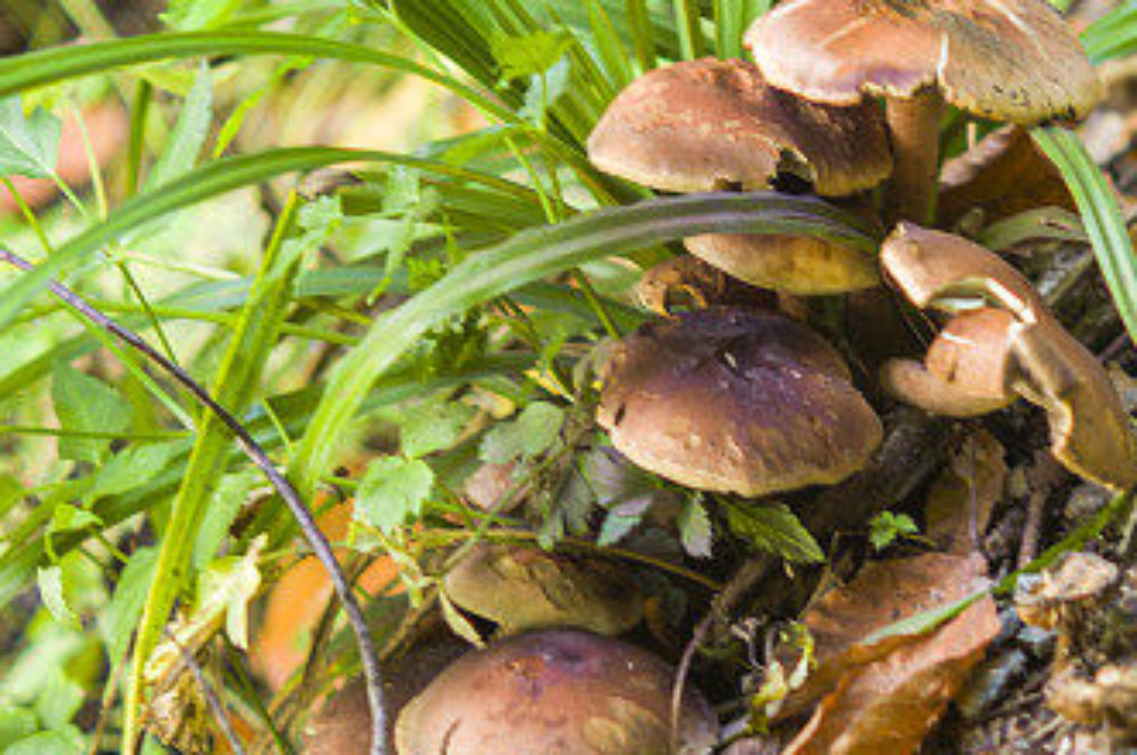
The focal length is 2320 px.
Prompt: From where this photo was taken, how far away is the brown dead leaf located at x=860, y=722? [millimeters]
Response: 376

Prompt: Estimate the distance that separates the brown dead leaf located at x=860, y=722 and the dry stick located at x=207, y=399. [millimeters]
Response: 117

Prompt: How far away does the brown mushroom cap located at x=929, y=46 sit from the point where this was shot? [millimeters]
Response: 358

